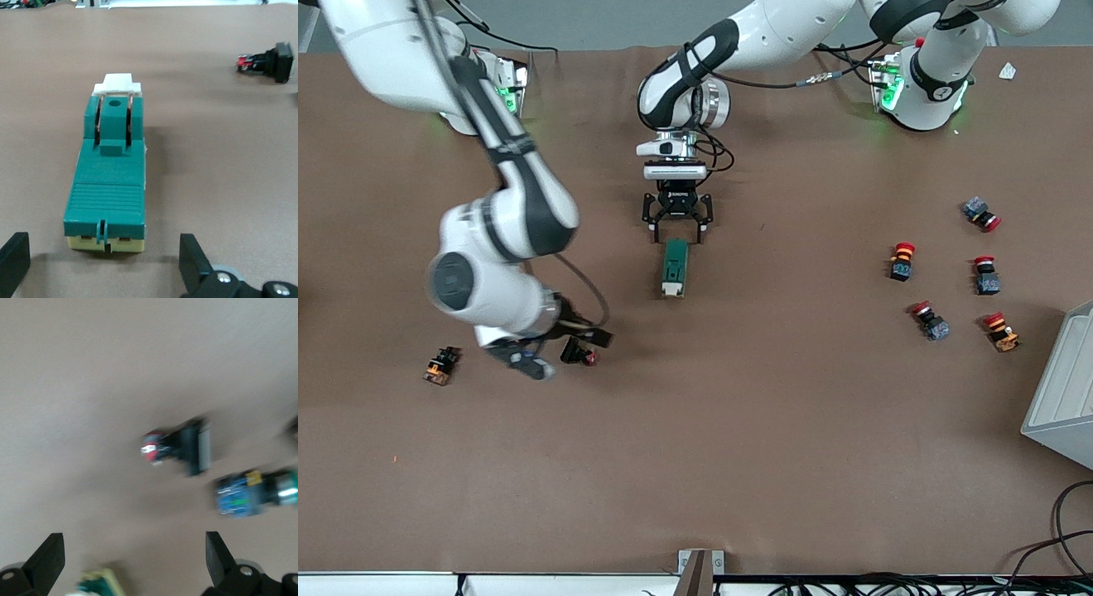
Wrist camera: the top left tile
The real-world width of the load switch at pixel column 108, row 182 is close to 4 cm.
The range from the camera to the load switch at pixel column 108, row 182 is 15 cm.
